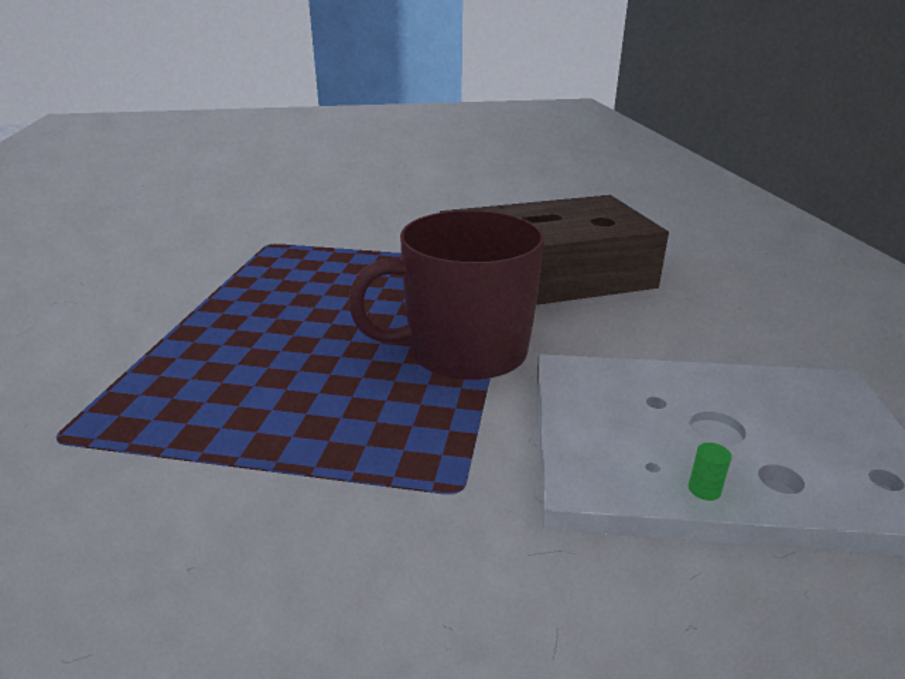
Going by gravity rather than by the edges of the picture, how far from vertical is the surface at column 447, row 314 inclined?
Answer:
3 deg
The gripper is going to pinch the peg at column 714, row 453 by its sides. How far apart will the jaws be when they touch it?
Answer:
16 mm
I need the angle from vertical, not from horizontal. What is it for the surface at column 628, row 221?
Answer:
90 deg
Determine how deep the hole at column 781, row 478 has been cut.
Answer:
11 mm
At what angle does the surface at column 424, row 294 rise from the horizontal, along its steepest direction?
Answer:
88 deg
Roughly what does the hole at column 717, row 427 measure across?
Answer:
31 mm
